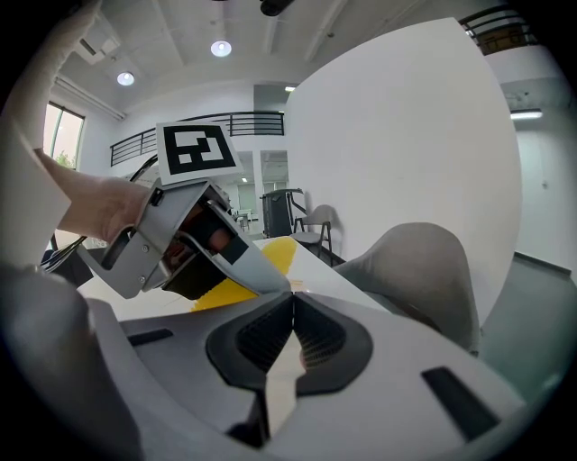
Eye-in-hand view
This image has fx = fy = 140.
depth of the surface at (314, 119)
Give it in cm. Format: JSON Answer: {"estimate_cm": 182.3}
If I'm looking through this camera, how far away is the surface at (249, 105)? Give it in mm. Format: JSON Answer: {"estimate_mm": 3172}
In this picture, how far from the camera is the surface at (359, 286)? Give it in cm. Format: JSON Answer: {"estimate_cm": 47.4}
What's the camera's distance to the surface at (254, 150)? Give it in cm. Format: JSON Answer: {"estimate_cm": 334.0}
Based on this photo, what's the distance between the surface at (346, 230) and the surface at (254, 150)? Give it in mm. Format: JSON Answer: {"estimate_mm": 3238}
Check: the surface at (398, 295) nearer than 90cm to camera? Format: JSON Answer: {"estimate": true}
